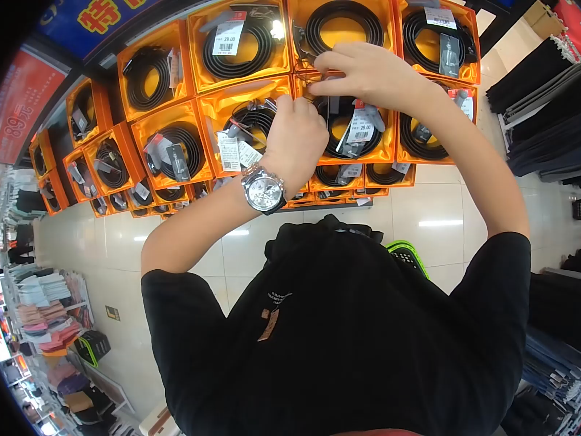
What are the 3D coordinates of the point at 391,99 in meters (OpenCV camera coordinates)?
(0.108, -0.134, 0.205)

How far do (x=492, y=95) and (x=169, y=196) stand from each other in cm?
256.6

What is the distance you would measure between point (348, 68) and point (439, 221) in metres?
1.530

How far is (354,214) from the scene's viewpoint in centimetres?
149.6

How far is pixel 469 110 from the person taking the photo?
0.785ft

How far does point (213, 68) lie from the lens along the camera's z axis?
0.277 m

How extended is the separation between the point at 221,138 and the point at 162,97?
0.140 m

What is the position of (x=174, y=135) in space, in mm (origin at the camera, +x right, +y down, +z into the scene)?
(-213, -149, 349)

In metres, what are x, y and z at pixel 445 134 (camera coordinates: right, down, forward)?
(0.182, -0.104, 0.208)

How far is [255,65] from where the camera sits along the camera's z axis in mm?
272

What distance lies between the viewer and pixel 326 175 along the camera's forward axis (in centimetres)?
60.5

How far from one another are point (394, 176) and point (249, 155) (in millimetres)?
409

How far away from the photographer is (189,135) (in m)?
0.350

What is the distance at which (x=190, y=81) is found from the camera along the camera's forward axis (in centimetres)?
28.6

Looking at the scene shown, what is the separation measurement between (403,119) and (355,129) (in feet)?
0.283

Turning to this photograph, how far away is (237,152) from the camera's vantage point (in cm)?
35.2

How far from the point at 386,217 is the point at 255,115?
1.340 meters

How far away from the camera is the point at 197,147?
358 mm
